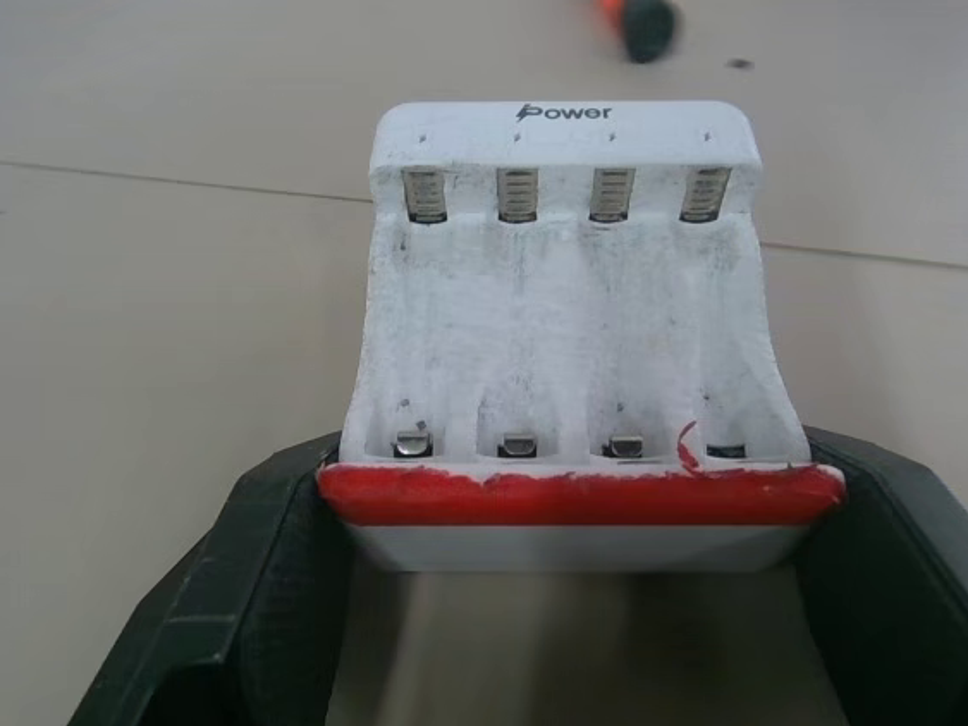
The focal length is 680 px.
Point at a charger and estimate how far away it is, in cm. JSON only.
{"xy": [568, 329], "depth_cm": 9.3}
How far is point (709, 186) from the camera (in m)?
0.094
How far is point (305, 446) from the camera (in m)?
0.084
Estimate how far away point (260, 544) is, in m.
0.065
